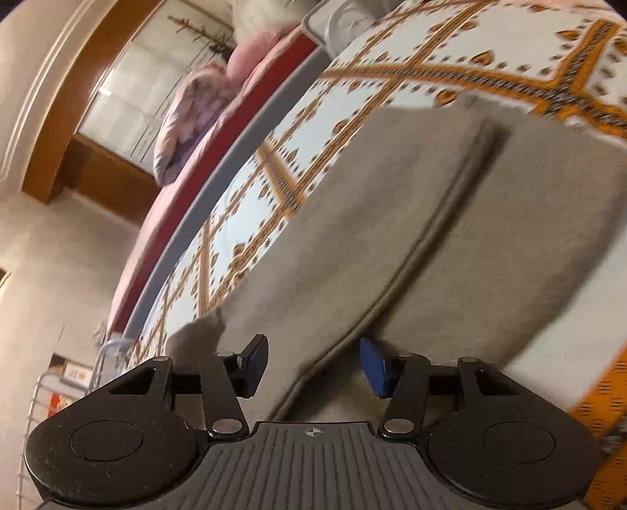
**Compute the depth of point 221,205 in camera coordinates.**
56.7 centimeters.

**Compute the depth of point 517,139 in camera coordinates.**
13.0 centimeters.

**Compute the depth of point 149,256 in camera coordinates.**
121.6 centimeters.

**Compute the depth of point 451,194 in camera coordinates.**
14.7 centimeters.

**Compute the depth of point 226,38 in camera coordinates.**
255.6 centimeters.

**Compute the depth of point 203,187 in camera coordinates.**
108.3 centimeters.

